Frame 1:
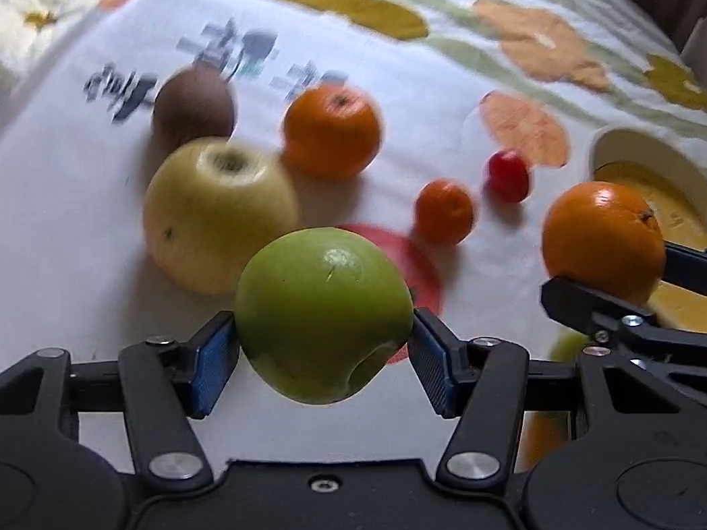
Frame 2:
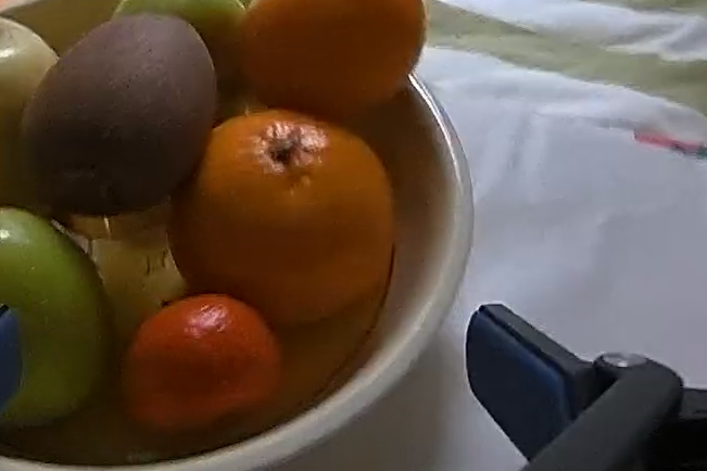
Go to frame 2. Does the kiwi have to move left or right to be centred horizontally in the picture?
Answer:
right
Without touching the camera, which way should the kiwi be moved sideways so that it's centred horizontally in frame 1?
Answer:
right
